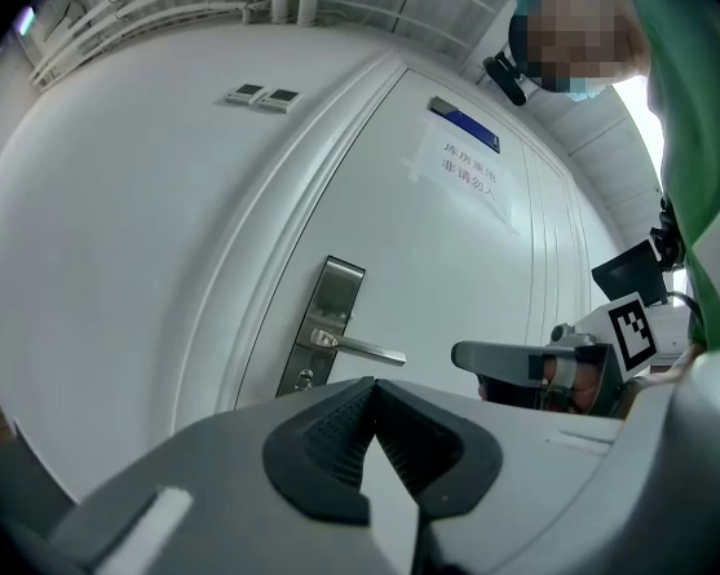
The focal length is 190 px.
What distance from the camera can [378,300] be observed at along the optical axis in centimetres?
22.0

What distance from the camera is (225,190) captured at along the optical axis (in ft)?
0.634

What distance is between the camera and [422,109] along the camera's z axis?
0.289 meters

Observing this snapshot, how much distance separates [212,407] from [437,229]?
1.148 ft

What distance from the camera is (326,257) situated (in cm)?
21.6

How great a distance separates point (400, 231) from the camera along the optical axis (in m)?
0.237

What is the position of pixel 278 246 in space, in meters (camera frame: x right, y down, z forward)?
(-0.092, -0.046, 0.209)

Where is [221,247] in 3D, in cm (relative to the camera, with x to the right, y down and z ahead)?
(-14.9, -4.3, 18.6)

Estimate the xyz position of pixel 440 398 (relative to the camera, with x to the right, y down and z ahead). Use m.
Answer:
(0.037, 0.053, 0.081)

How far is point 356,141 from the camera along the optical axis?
9.77 inches

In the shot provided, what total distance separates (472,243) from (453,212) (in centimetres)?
5.4

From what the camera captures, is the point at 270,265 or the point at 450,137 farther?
the point at 450,137

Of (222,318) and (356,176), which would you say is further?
(356,176)

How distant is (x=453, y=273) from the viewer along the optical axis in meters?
0.241

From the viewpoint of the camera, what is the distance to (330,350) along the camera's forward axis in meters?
0.200

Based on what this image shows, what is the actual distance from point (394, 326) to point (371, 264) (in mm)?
77

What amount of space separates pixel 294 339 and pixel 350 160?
24.0 centimetres

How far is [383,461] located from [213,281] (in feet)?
0.931

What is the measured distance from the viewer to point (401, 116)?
0.274 meters

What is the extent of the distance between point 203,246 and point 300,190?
128 mm
